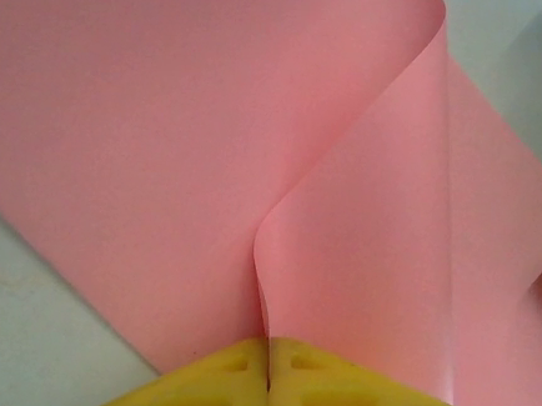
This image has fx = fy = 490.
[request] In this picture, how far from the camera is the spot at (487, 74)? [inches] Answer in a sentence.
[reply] Looking through the camera, the spot at (487, 74) is about 5.2 in away.
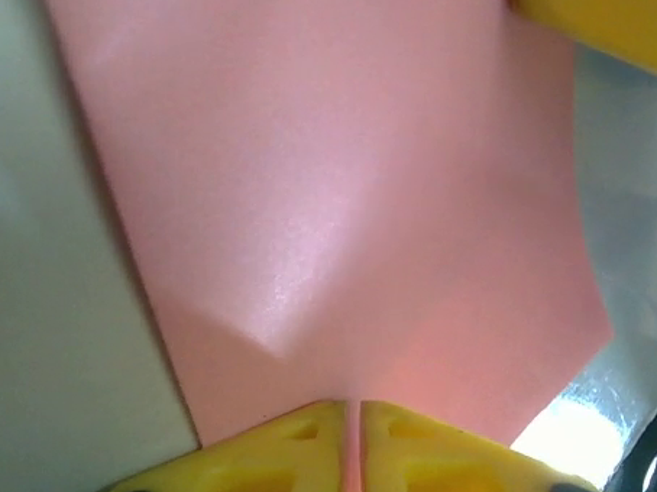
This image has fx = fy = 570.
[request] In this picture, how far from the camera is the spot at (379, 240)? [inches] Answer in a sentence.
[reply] Looking through the camera, the spot at (379, 240) is about 3.5 in away.
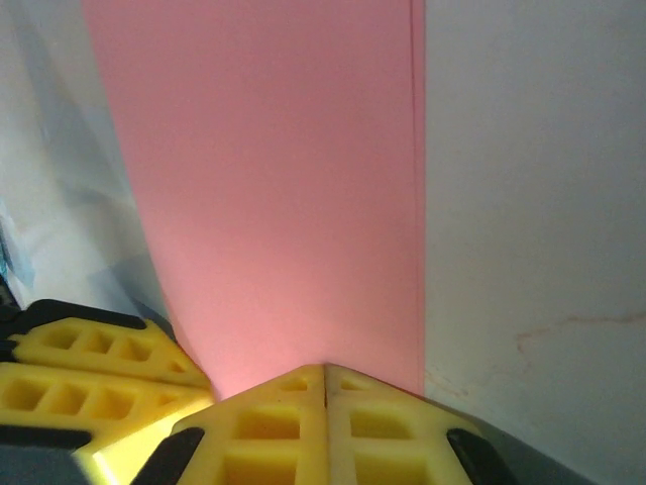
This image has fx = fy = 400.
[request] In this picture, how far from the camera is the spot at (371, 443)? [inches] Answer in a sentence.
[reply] Looking through the camera, the spot at (371, 443) is about 2.4 in away.
